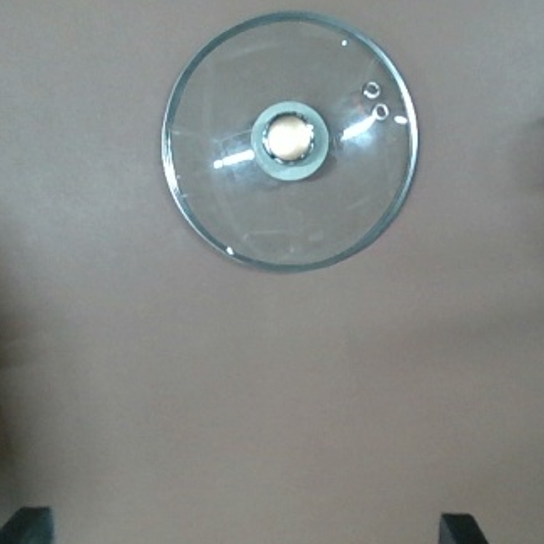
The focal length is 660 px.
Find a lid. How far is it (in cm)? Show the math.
Location: (288, 125)
Edges: (289, 12), (289, 270)
Apparent size = 270 − 12 = 258 px
Actual size ≈ 23.9 cm
Distance from the camera = focal length × actual size ÷ apparent size = 660 × 23.9 ÷ 258 = 61.1 cm
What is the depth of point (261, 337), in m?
0.64
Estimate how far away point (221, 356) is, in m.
0.65
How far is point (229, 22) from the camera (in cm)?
60.3
